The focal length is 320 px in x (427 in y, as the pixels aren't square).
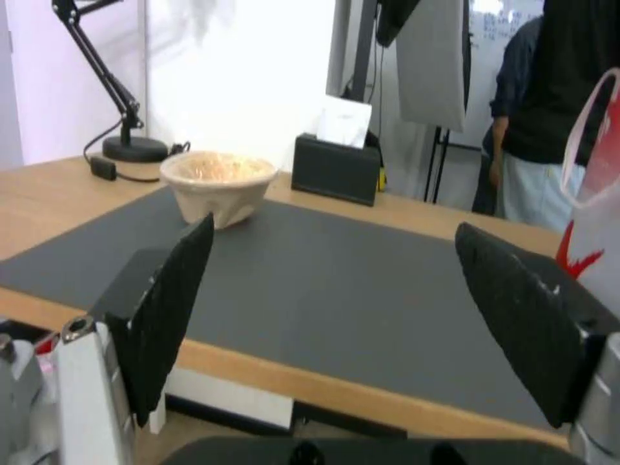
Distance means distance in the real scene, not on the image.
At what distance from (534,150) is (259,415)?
1.294m

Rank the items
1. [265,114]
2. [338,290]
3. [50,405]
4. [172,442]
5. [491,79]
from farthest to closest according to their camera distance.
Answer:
[491,79] > [172,442] > [265,114] > [338,290] > [50,405]

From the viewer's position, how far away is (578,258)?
0.453m

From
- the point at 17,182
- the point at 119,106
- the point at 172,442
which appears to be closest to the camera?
the point at 17,182

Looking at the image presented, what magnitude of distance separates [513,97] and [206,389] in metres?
1.970

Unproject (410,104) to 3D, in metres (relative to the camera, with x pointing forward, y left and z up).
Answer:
(2.018, -0.655, 0.623)

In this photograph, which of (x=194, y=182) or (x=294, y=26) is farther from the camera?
(x=294, y=26)

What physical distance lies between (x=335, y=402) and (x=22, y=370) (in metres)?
0.249

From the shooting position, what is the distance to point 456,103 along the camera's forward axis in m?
1.728

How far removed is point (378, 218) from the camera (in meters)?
0.664

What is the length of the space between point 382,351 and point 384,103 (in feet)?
9.404

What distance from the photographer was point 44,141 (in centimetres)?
96.3

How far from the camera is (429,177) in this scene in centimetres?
273.3

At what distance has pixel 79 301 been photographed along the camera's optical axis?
0.991ft

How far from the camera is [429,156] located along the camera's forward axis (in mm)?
2967

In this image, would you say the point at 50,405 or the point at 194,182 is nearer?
the point at 50,405

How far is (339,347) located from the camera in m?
0.312

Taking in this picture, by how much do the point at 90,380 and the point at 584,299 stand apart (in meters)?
0.119

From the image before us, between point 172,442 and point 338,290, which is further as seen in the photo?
point 172,442

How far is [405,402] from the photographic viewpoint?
274mm

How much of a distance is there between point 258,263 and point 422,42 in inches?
68.15

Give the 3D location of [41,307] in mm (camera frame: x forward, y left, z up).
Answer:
(305, 261, -54)

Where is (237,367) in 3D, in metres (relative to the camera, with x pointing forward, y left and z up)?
(0.289, 0.065, -0.092)
